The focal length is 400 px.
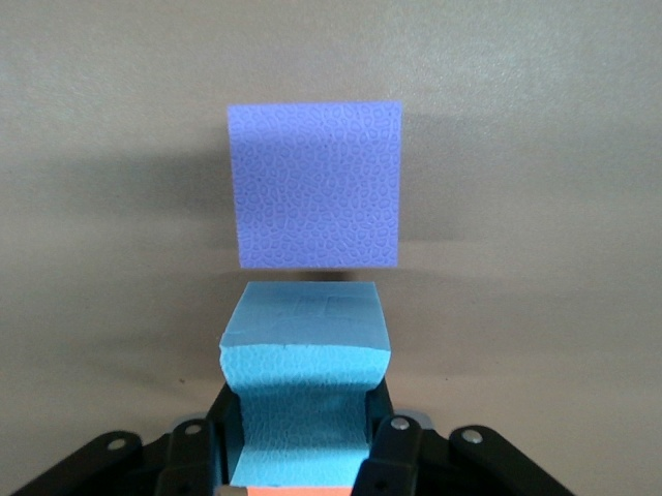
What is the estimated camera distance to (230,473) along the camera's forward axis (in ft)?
0.425

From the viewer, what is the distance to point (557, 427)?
9.48 inches

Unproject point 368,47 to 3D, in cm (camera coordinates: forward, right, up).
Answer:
(18.3, 1.6, 9.3)

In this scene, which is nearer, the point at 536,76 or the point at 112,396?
the point at 536,76

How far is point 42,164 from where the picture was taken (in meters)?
0.203

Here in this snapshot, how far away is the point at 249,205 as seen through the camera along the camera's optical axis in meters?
0.143

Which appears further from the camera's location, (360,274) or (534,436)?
(534,436)

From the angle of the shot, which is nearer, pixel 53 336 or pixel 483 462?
pixel 483 462

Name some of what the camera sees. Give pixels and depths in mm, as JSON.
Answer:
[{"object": "blue block", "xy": [301, 388], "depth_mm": 134}, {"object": "purple block", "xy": [316, 186], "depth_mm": 140}]

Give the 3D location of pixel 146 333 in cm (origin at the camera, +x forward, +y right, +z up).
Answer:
(23.0, -10.8, -4.8)

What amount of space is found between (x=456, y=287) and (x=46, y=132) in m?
0.225

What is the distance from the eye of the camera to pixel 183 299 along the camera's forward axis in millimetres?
223

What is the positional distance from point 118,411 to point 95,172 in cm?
14.8

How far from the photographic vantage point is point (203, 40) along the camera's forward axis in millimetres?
184

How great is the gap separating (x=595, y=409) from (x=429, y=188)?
0.170m

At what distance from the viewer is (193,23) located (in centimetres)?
18.2

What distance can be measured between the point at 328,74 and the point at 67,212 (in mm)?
153

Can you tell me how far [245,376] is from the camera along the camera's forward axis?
13.3cm
